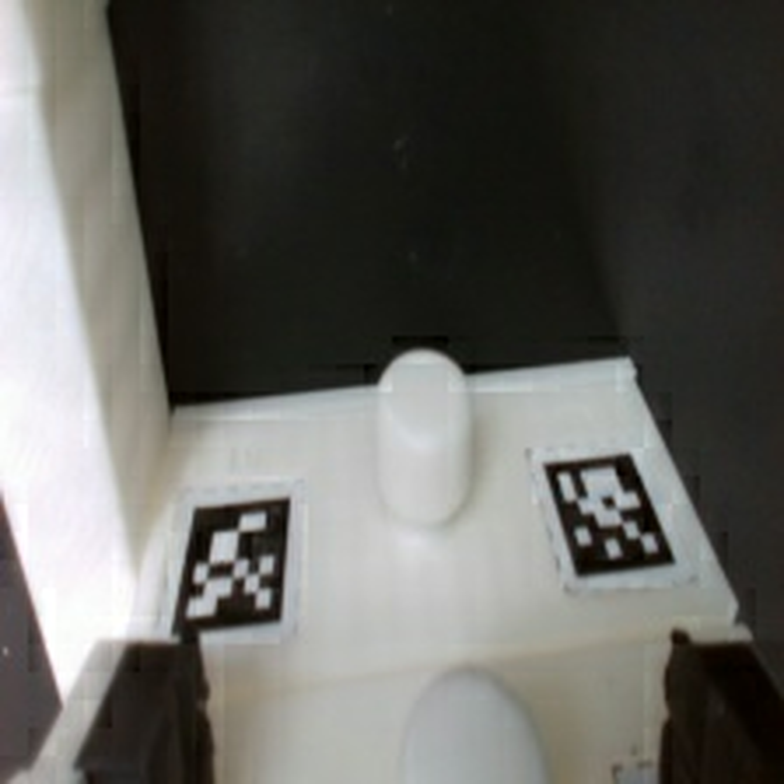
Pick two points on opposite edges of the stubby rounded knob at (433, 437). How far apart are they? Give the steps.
True size ≈ 1.7 cm
Opposite edges: (379, 437), (470, 437)
Size in the image = 470 - 379 = 91 px
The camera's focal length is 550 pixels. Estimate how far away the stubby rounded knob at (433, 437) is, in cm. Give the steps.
Depth = focal length × true size / size in the image = 550 × 1.7 / 91 = 10.3 cm
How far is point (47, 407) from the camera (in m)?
0.097
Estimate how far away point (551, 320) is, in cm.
13.6
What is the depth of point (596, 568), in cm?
10.9
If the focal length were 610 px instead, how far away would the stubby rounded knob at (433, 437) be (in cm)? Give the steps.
Depth = focal length × true size / size in the image = 610 × 1.7 / 91 = 11.4 cm
